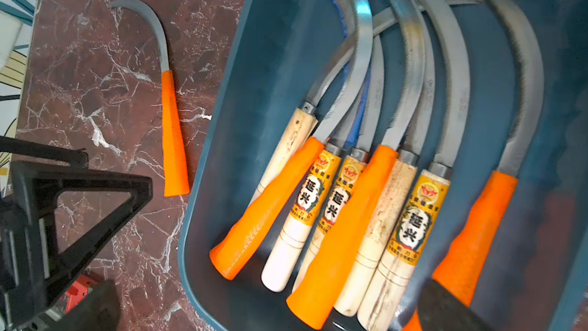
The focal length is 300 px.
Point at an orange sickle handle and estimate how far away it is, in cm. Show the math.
Pixel: (230, 255)
Edges: (217, 270), (321, 143)
Span in pixels = sqrt((321 - 217)**2 + (270 - 143)**2) = 164 px
Physical span ~ 14.5 cm
Depth = focal length * physical span / span in pixels = 300 * 14.5 / 164 = 26.5 cm
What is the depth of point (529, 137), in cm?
21.9
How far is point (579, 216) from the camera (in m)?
0.163
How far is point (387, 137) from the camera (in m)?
0.243
